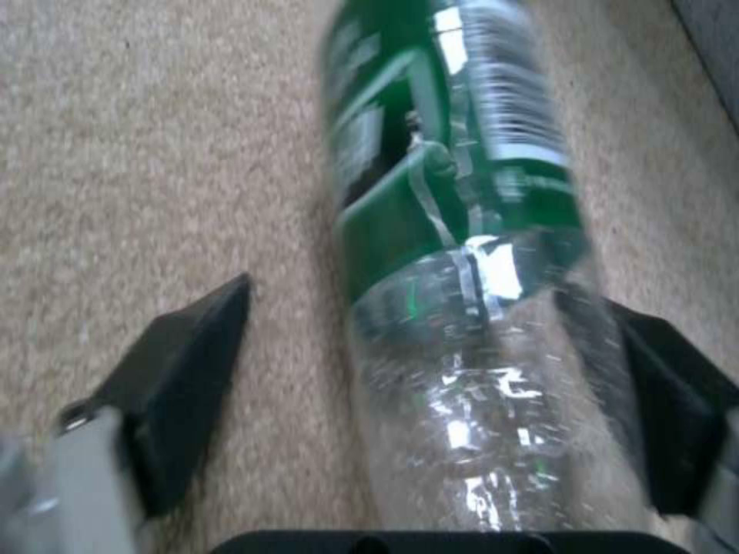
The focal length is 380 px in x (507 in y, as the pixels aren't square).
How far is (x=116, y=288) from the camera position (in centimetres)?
11.5

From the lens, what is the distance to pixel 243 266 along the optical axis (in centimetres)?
12.5

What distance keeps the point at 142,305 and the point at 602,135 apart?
205 mm

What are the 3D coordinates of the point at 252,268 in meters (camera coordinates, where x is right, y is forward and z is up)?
(-0.039, 0.126, 0.002)

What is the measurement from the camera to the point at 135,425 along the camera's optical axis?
2.79 inches

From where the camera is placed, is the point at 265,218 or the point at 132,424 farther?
the point at 265,218

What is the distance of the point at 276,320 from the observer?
12.2cm

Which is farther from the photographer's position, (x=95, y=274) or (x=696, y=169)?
(x=696, y=169)

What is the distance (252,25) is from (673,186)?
205 millimetres

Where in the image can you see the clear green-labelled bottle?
(454,255)

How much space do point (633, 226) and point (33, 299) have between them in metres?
0.22

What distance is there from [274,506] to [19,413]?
0.229ft

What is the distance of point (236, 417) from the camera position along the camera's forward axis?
109mm

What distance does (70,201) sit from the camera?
122 millimetres

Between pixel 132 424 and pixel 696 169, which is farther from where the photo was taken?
pixel 696 169

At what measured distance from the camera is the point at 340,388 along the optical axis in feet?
0.39

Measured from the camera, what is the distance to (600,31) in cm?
21.5

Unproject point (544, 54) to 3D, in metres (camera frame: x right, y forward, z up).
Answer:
(0.095, 0.200, 0.090)
